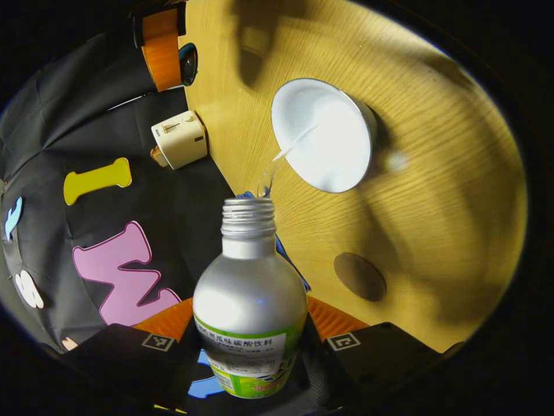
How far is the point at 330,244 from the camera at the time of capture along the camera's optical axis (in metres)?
0.266

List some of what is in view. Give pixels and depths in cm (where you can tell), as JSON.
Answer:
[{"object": "white round teacup", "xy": [326, 136], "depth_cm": 11.6}, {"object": "light wooden bench", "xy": [430, 190]}, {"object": "dark brown round coaster", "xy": [359, 275]}, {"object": "green label", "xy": [257, 356]}]

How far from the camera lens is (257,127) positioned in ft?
0.845

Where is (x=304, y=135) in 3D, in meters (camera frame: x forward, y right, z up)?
(0.129, 0.022, 0.061)

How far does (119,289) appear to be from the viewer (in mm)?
326

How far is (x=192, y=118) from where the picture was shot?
487 millimetres

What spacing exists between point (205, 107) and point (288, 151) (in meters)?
0.405

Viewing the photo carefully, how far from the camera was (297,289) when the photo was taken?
3.48 inches

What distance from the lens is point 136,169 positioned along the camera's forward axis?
0.515 meters

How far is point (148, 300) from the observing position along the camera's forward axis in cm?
35.3

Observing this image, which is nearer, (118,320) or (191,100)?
(118,320)

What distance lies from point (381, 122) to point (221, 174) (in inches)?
23.94

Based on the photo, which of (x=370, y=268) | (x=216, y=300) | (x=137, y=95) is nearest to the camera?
(x=216, y=300)

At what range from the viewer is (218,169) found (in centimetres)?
64.4

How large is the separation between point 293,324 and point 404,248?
138mm

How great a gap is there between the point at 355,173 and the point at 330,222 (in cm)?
14.9

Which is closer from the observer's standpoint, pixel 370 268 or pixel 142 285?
pixel 370 268

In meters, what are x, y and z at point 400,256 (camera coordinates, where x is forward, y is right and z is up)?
(0.156, 0.132, -0.056)
